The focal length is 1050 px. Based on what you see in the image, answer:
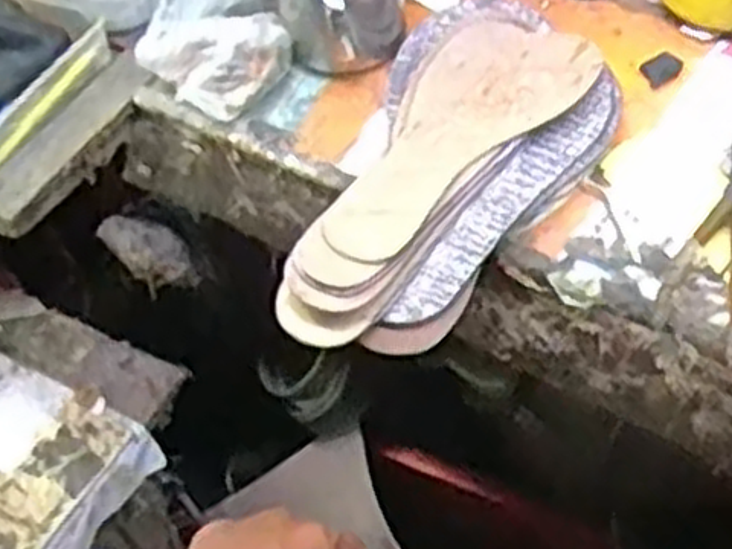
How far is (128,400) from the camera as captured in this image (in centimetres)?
82.7

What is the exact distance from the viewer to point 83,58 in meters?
0.775

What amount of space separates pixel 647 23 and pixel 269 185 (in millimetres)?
294

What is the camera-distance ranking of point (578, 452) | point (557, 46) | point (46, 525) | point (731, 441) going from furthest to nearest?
point (578, 452)
point (46, 525)
point (557, 46)
point (731, 441)

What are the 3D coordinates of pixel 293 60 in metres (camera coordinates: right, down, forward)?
(-0.051, -0.153, 0.754)

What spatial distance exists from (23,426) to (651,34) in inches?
21.04

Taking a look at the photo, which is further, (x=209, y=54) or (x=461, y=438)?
(x=461, y=438)

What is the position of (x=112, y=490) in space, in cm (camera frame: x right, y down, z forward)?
(-18.2, 15.6, 79.6)

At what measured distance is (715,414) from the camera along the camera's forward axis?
1.928 ft

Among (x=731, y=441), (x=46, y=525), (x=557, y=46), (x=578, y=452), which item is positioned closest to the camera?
(x=731, y=441)

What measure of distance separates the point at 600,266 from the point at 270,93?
0.901 feet

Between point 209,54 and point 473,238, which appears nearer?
point 473,238

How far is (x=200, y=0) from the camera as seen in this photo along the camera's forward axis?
0.755m

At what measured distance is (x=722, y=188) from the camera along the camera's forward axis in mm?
625

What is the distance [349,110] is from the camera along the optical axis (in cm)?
72.8

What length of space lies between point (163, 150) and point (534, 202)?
0.301m

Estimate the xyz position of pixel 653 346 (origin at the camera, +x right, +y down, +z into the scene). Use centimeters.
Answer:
(16.5, 4.2, 58.8)

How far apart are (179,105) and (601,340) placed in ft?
1.099

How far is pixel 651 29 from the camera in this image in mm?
728

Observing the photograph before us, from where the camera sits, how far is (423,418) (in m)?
0.960

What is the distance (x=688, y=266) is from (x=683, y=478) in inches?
17.28

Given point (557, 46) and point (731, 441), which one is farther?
point (557, 46)

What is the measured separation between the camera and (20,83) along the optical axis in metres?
0.761
